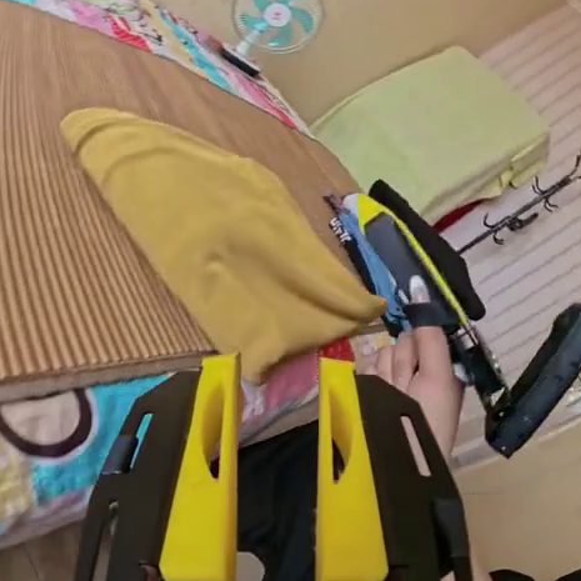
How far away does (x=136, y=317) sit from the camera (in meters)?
0.26

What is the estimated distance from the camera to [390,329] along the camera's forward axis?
693 mm

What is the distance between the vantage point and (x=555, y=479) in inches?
36.73

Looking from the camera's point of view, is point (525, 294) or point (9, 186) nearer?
point (9, 186)

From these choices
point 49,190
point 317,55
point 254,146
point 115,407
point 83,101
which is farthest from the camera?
point 317,55

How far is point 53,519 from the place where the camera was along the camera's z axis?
0.17 metres

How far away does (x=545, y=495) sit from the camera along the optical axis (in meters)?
0.88

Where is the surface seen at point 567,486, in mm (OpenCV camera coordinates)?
(954, 598, 840)

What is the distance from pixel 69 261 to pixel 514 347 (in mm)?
2676

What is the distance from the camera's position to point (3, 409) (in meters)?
0.15

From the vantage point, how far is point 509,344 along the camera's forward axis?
2.23 meters

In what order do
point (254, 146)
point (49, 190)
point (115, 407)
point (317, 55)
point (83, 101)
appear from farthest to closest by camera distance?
point (317, 55), point (254, 146), point (83, 101), point (49, 190), point (115, 407)

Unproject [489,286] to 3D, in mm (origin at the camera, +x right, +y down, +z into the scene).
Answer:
(1416, -78, 2318)

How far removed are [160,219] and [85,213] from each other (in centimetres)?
7.0

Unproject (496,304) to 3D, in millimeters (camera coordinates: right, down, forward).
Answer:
(1469, 42, 2289)

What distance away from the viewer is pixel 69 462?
0.17 metres

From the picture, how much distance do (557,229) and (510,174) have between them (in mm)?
521

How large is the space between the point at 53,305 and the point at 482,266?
263.2cm

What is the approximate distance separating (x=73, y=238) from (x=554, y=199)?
275.6cm

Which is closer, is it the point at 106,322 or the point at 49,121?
the point at 106,322

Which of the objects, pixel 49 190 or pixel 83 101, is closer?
pixel 49 190

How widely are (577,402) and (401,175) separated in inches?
63.69

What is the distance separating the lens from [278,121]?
116.8 centimetres
